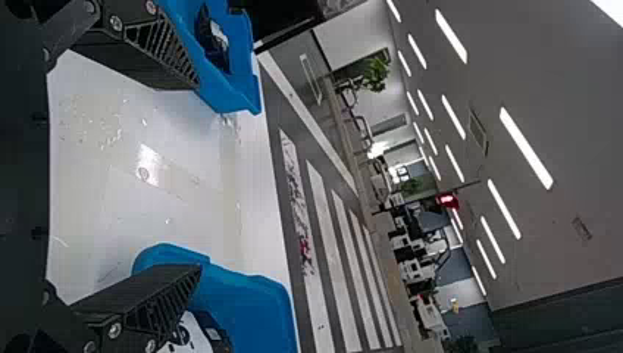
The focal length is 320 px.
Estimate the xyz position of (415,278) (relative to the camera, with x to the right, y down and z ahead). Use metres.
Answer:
(2.788, 2.933, 8.996)

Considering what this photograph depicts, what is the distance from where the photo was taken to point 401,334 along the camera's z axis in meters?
6.051

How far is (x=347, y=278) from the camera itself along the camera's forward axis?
3.916 meters

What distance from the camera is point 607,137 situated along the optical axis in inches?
105.74

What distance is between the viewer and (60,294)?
242 mm

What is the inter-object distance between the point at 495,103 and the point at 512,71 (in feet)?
2.817

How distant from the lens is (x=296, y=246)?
2.776 m

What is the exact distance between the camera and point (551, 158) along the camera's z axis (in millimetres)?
3694

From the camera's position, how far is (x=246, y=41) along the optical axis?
2.275ft

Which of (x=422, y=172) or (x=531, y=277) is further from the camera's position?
(x=422, y=172)

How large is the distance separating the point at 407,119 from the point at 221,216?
28.978 ft

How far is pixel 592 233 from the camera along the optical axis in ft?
11.242

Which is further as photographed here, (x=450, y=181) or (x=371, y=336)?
(x=450, y=181)

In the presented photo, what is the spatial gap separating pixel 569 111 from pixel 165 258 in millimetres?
3851

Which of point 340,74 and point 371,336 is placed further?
point 340,74

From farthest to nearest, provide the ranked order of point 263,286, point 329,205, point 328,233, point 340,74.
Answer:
point 340,74 → point 329,205 → point 328,233 → point 263,286

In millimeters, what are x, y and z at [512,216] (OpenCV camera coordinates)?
(3561, 764, 5770)

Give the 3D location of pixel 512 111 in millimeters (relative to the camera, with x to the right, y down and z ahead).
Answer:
(2643, -865, 4280)

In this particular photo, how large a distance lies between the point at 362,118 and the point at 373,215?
301.1 cm

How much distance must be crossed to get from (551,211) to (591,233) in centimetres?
76.4

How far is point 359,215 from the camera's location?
642.8cm

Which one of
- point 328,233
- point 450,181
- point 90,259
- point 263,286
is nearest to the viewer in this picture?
point 90,259

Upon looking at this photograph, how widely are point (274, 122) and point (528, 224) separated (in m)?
4.476
